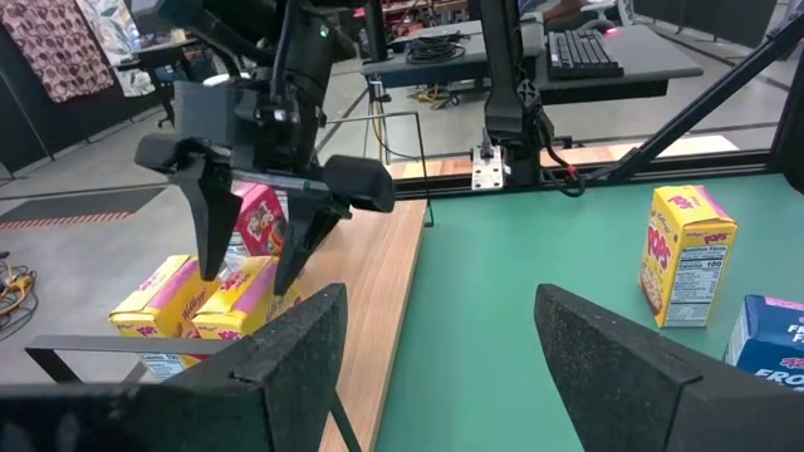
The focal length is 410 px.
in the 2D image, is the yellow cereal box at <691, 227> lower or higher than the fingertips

The yellow cereal box at <691, 227> is higher in the 2D image.

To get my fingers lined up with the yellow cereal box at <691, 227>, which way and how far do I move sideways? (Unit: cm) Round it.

Around 23 cm to the right.

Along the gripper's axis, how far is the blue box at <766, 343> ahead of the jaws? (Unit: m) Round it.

0.11 m or so.

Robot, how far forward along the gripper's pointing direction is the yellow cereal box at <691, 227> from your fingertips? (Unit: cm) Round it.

23 cm in the pointing direction.

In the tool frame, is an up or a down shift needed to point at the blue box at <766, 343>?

It's down.

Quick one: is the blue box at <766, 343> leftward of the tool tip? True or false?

false

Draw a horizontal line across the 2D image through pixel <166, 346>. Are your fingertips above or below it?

The fingertips appear above pixel <166, 346> in the 2D image.

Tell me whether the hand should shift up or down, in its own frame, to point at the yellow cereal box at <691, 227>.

Go down.

